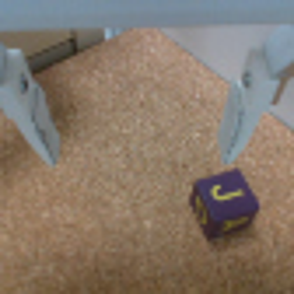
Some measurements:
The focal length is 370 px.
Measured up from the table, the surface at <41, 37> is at 0.8 inches.
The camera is 10.3 inches above the table.
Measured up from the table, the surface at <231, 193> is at 1.4 inches.
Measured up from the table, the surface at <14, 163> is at 0.0 inches.
